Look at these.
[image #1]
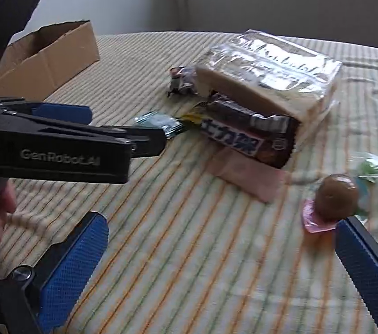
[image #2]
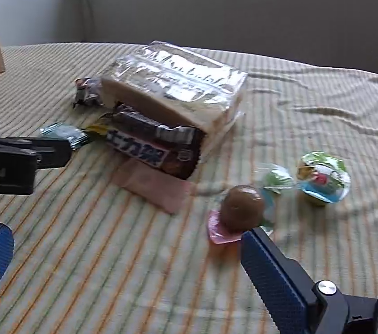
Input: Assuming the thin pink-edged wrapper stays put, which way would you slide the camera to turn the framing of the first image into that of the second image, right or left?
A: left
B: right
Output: B
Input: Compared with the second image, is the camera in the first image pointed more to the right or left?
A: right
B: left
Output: B
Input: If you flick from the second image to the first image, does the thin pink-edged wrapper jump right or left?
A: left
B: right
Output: B
